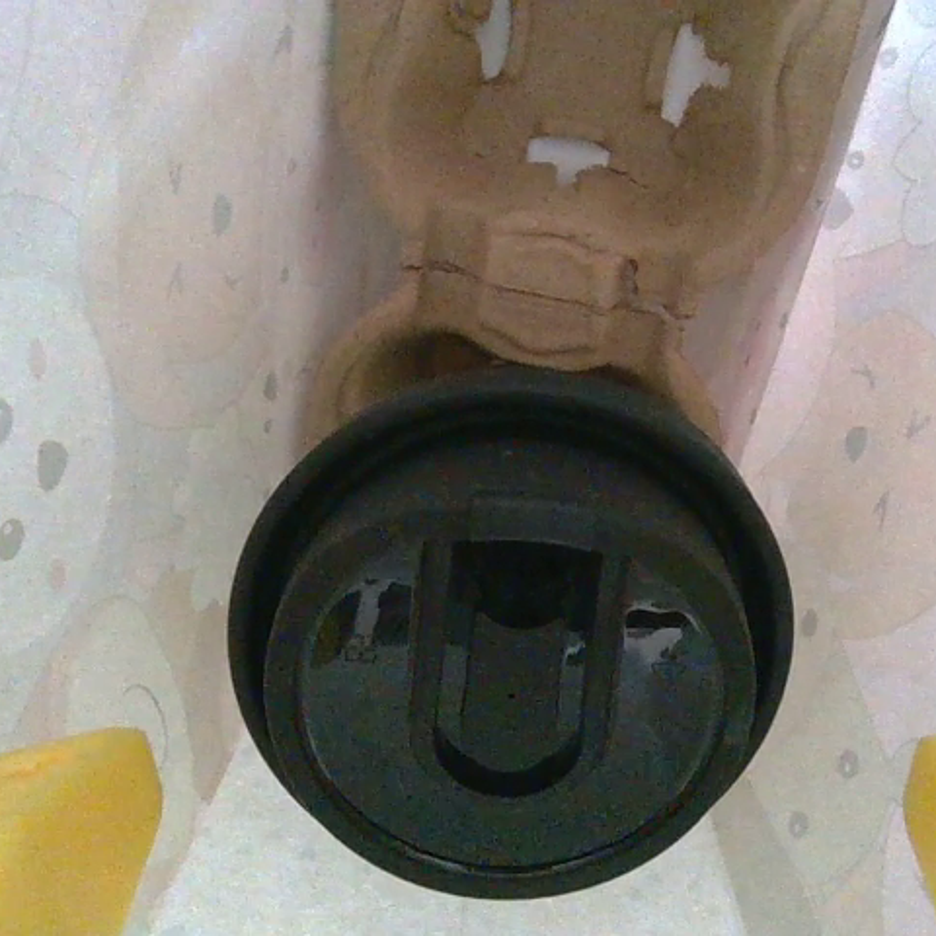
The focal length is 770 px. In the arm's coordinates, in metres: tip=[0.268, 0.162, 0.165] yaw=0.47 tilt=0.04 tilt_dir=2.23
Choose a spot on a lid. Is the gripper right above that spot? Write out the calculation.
Lid: at (513, 615)
Where the gripper would land: (534, 690)
Error right in the image ≈ -0.003 m
Error up in the image ≈ 0.012 m
Image right, in the arm's axes = (cos(yaw), sin(yaw)) = (cos(0.47), sin(0.47)) = (0.892, 0.453)
Image up, in the arm's axes = (-sin(yaw), cos(yaw)) = (-0.453, 0.892)
Move = error right · image right + error up · image up = -0.003 · (0.892, 0.453) + 0.012 · (-0.453, 0.892) = (-0.008, 0.009) m
Target = tip + move = (0.268, 0.162) + (-0.008, 0.009) = (0.260, 0.171) m
Length of the move = √((-0.008)² + 0.009²) = 0.012 m
Lined up (within 0.02 m)? 0.012 < 0.02, so yes
